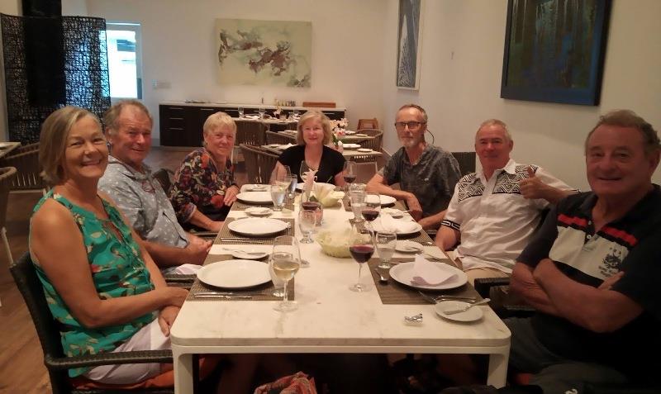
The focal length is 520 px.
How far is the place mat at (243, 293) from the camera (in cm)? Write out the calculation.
Edge pixels: (194, 280), (294, 282)
Real size: about 30.6 cm
Size in pixels = sqrt((294 - 194)^2 + (282 - 280)^2) = 100 px
Depth = focal length * real size / size in pixels = 520 * 30.6 / 100 = 159.1 cm
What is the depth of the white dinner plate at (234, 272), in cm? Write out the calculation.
Edge pixels: (196, 275), (271, 275)
Real size: about 24.3 cm
Size in pixels = 271 - 196 = 75 px
Depth = focal length * real size / size in pixels = 520 * 24.3 / 75 = 168.5 cm
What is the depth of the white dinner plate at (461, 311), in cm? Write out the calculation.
Edge pixels: (433, 308), (484, 315)
Real size: about 14.5 cm
Size in pixels = sqrt((484 - 433)^2 + (315 - 308)^2) = 51 px
Depth = focal length * real size / size in pixels = 520 * 14.5 / 51 = 147.8 cm
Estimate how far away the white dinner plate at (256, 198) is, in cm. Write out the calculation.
Edge pixels: (236, 198), (271, 197)
Real size: about 19.7 cm
Size in pixels = sqrt((271 - 236)^2 + (198 - 197)^2) = 35 px
Depth = focal length * real size / size in pixels = 520 * 19.7 / 35 = 292.7 cm
